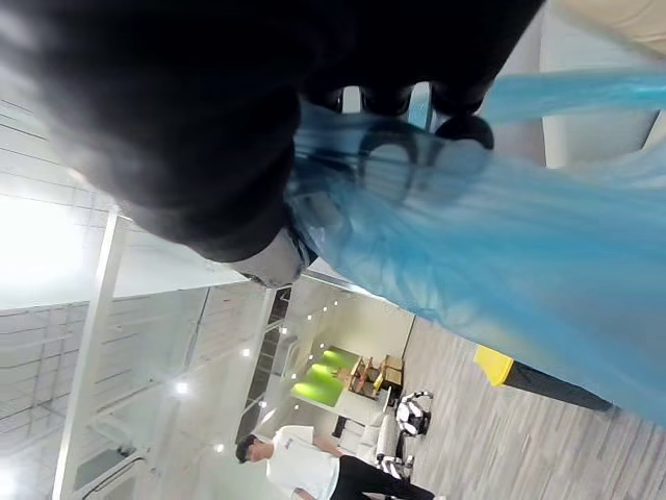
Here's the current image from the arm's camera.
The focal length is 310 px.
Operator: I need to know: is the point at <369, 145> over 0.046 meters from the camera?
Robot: Yes.
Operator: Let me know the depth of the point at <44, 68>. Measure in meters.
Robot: 0.036 meters from the camera.
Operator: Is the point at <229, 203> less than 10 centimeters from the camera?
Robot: Yes.
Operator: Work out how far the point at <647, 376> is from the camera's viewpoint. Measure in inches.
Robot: About 2.7 inches.
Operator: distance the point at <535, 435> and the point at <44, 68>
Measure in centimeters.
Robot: Best guess: 212.2 centimeters.
